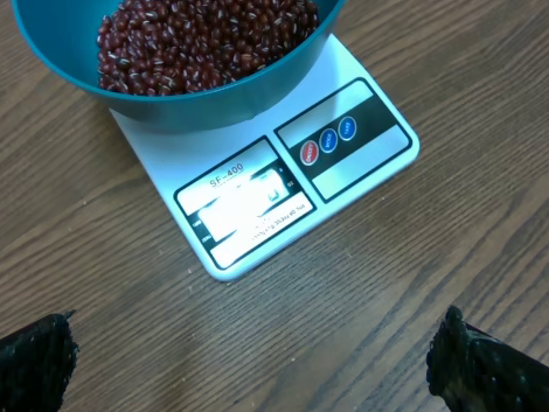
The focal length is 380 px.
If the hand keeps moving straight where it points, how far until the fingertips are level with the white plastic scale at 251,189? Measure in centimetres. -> About 13.8 cm.
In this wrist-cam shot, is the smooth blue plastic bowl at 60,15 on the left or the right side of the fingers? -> The answer is left.
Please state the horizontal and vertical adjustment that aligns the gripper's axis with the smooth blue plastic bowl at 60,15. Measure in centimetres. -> Move 10.9 cm to the left and 7.4 cm up.
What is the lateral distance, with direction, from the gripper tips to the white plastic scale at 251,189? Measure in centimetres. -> That's 0.4 cm to the left.
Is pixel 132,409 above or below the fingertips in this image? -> In the image, pixel 132,409 is below the fingertips.
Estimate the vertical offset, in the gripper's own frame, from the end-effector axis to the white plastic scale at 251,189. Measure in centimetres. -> The gripper's vertical error to the white plastic scale at 251,189, expressed in its own frame, is 2.1 cm down.
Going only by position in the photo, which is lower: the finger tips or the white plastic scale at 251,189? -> The finger tips are lower in the photo.
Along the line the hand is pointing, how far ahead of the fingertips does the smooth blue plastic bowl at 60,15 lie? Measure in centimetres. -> About 16.1 cm.
